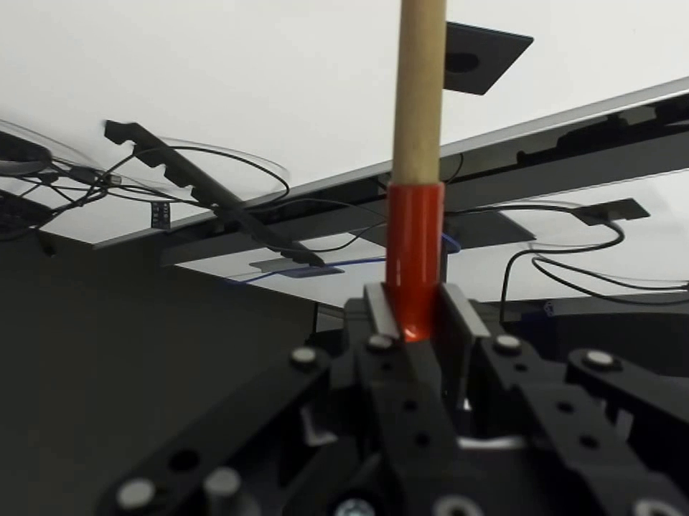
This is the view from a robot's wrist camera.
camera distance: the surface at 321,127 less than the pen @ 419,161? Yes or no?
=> no
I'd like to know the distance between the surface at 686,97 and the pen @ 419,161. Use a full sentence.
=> The surface at 686,97 and the pen @ 419,161 sit about 0.393 meters from each other.
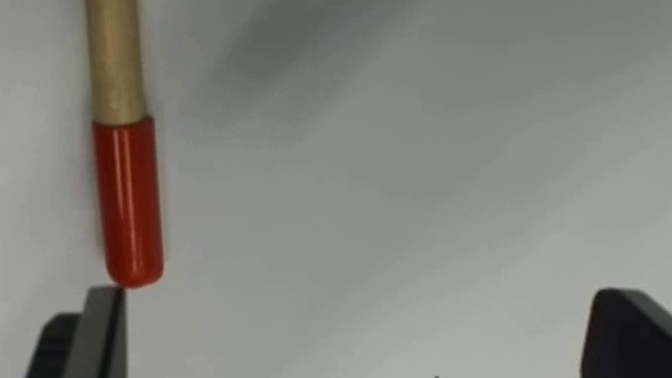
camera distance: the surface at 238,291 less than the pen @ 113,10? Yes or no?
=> no
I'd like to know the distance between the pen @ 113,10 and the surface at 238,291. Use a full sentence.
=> The pen @ 113,10 and the surface at 238,291 sit about 0.093 meters from each other.
